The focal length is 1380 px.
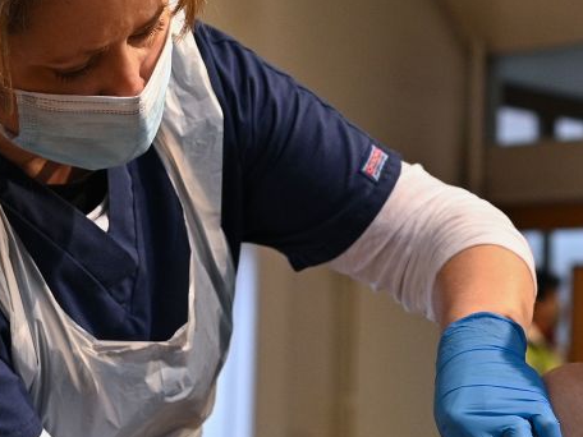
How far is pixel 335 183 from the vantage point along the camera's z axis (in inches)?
62.1

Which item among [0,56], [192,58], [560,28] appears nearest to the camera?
[0,56]

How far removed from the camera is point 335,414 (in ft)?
19.6

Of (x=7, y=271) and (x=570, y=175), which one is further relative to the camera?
(x=570, y=175)

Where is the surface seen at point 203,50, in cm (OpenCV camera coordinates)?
(-10, -19, 157)

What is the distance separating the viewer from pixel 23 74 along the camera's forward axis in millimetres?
1310

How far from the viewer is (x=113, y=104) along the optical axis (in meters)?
1.33

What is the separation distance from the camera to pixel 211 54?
1581mm

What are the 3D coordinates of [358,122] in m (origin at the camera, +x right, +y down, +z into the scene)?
(0.26, -0.37, 5.32)

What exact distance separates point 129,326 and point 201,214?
0.50ft

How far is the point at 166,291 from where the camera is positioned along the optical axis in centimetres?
153

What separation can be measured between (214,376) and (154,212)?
0.67 feet

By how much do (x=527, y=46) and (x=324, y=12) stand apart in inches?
32.2

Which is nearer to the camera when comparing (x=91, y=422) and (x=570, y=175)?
(x=91, y=422)

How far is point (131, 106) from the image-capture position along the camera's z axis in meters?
1.34

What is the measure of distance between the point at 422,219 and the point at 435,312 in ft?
0.36

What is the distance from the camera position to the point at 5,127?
53.5 inches

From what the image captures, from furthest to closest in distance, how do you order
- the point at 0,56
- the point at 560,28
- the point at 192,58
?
the point at 560,28, the point at 192,58, the point at 0,56

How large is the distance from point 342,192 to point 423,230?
0.11 meters

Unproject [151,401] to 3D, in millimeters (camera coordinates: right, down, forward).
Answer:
(-150, 197, 1498)

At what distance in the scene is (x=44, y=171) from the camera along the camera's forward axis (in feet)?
4.83

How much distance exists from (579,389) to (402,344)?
4330 mm

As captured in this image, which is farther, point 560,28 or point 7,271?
point 560,28
